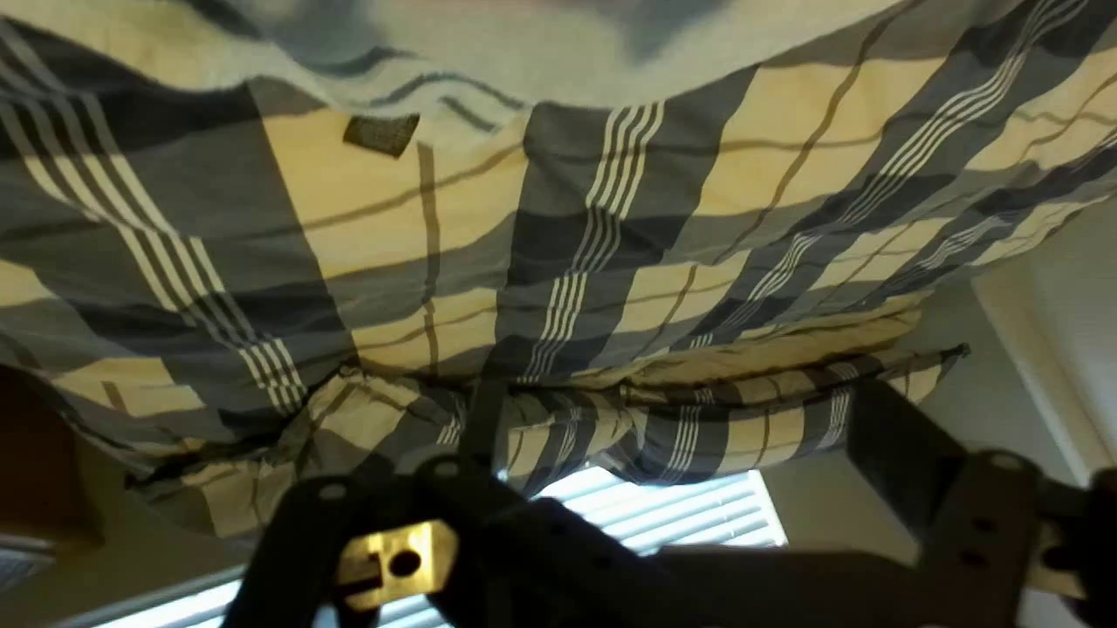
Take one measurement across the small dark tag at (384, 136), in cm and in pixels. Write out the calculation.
Actual span ≈ 3.4 cm
Edge pixels: (343, 136), (412, 136)
Span in the image = 412 − 343 = 69 px
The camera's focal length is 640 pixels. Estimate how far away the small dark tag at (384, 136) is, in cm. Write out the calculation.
Distance from the camera = focal length × actual span / span in the image = 640 × 3.4 / 69 = 31.5 cm
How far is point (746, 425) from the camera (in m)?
1.160
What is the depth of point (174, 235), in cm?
33.4
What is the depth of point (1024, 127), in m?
0.571
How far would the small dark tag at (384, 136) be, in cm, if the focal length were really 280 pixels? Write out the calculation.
Distance from the camera = focal length × actual span / span in the image = 280 × 3.4 / 69 = 13.8 cm
